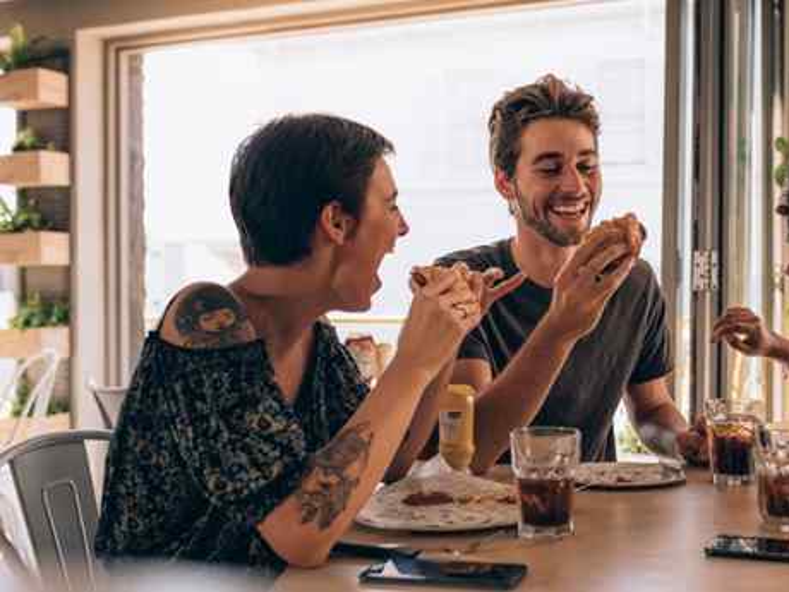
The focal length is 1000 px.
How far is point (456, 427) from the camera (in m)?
1.67
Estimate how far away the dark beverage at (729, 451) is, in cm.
164.5
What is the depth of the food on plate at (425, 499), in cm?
145.0
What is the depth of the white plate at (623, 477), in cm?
166.9
